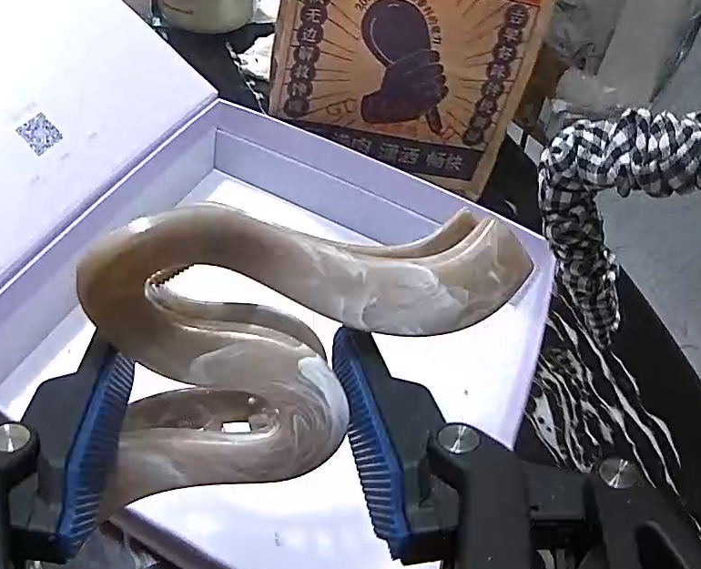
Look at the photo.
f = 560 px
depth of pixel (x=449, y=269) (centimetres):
11
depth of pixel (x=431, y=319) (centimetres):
11
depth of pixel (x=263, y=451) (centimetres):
10
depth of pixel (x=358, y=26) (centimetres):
28
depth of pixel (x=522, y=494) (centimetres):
7
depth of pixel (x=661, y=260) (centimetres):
75
